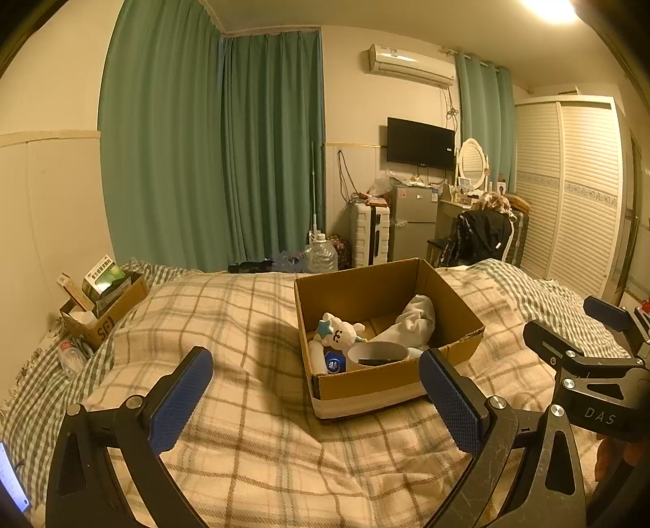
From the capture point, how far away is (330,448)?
0.242m

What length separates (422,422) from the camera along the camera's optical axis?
0.827 ft

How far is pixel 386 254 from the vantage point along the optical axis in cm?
200.9

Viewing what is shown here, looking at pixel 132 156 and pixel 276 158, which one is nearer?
pixel 132 156

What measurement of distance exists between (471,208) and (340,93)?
1.547 metres

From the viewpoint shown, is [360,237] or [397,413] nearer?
[397,413]

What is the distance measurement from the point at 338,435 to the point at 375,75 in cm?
264.5

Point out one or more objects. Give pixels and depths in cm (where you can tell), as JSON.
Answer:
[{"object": "white cloth", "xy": [414, 321], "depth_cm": 33.9}, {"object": "open cardboard box", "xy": [365, 390], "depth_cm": 24.3}, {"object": "white tape roll", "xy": [378, 354], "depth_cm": 32.9}, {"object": "blue star", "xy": [325, 328], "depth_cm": 37.2}, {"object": "black jacket", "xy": [479, 235], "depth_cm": 121.6}, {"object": "clear bottle", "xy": [71, 357]}]

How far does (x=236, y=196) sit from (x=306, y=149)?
0.788 meters

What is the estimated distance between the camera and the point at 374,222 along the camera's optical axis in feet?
6.197

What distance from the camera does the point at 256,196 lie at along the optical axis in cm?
220.5

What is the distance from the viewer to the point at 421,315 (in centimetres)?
34.1

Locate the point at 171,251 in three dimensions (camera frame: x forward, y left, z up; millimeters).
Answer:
(1193, 784, 142)

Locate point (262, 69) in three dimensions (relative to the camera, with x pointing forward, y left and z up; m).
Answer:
(1.718, 0.506, 1.980)

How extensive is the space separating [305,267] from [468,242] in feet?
3.756

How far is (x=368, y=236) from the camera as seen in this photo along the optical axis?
194.0 centimetres

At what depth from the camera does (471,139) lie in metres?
1.885

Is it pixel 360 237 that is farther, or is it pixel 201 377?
pixel 360 237
